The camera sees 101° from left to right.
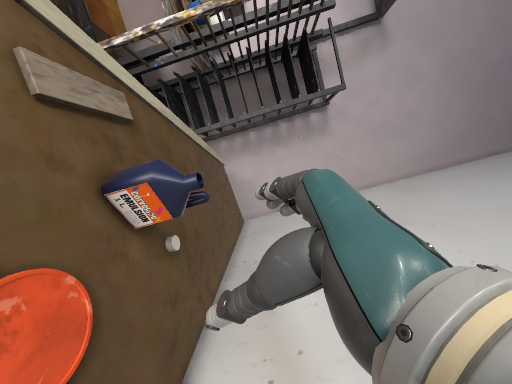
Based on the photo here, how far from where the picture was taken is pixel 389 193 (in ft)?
4.09

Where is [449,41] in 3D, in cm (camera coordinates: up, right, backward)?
(94.3, 121.3, -133.3)

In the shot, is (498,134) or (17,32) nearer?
(17,32)

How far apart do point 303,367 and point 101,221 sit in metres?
0.43

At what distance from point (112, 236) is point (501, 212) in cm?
111.3

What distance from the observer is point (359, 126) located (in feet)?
4.71

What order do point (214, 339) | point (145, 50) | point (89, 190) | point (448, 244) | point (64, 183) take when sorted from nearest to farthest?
point (64, 183)
point (89, 190)
point (214, 339)
point (448, 244)
point (145, 50)

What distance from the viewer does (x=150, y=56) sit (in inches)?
41.60

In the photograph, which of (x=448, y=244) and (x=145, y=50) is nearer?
(x=448, y=244)

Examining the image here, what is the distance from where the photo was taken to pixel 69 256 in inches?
10.75

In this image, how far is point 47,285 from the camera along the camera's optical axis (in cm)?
23.4

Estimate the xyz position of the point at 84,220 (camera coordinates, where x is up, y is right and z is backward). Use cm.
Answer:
(-4.1, -24.7, -30.7)

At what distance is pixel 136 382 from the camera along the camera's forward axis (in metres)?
0.32

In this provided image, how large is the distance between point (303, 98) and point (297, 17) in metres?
0.35

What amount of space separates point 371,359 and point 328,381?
40.1cm

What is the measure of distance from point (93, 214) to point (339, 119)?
4.840 ft

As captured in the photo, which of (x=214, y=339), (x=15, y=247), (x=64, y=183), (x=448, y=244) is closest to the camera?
(x=15, y=247)

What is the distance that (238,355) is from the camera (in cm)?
45.0

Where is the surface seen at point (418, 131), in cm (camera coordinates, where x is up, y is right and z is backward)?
(40.4, 108.5, -142.0)

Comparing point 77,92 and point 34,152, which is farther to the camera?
point 77,92

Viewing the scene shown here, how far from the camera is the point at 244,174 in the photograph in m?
1.53

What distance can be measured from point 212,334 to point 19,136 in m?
0.53

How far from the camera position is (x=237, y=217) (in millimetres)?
1320
